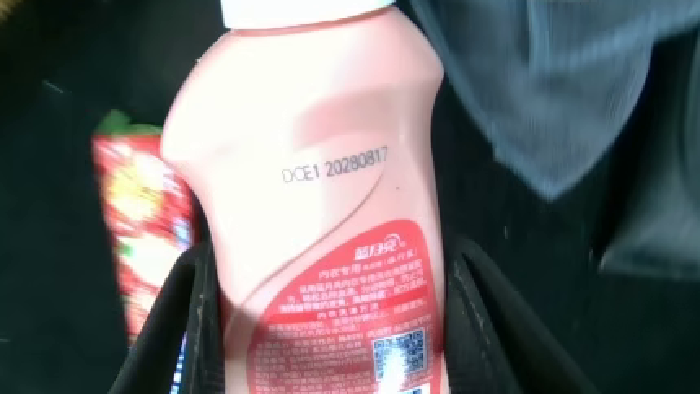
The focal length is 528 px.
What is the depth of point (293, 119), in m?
0.08
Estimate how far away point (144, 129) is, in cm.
18.6
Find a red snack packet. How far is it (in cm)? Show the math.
Position in the image: (134, 223)
Edge pixels: (108, 229), (191, 213)
Span in the image = √((191 − 108)² + (229 − 213)²) = 85 px
True span ≈ 3.1 cm
Depth = focal length × true span ÷ span in the image = 528 × 3.1 ÷ 85 = 19.3 cm
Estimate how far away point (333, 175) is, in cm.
8.8
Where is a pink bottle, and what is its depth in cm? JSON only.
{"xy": [318, 223], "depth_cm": 9.1}
